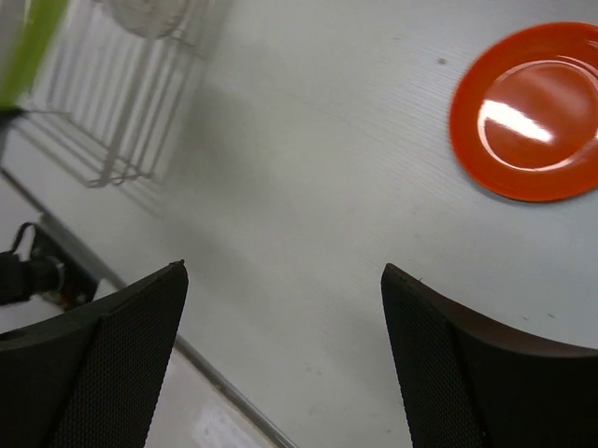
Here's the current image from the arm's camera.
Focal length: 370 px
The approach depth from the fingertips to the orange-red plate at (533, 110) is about 0.212 m.
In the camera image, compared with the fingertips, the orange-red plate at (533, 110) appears higher.
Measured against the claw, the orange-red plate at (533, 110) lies right.
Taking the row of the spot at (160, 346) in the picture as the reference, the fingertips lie above it.
